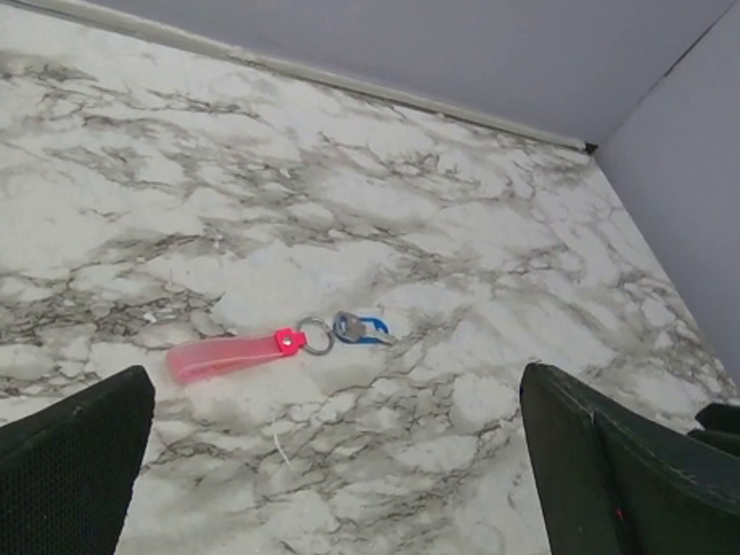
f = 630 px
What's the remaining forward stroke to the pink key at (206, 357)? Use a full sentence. Along the tool axis, the pink key at (206, 357) sits beyond the tool tip by 0.141 m.
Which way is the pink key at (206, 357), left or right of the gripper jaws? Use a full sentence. Compared with the jaws, the pink key at (206, 357) is off to the left.
